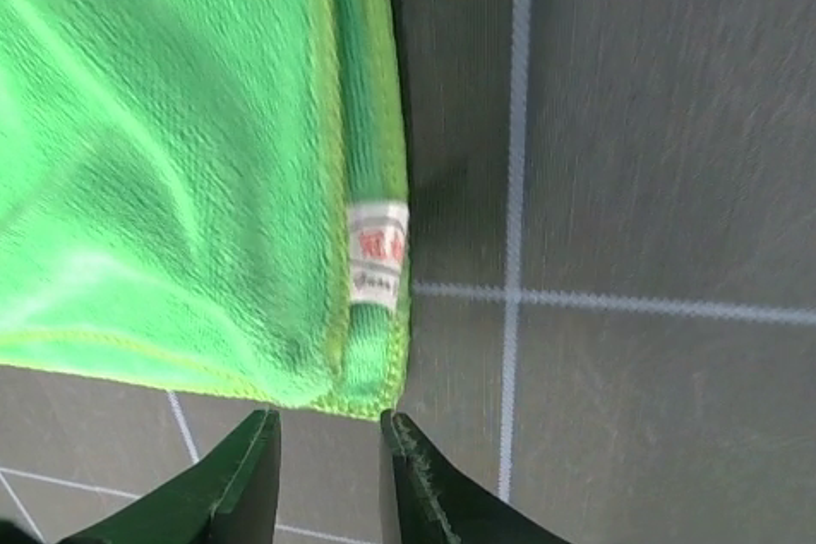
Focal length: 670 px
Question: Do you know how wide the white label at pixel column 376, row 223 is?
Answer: 12mm.

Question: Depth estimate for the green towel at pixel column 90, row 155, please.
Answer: 144mm.

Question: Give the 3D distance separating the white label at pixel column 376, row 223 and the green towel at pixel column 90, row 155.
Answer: 64mm.

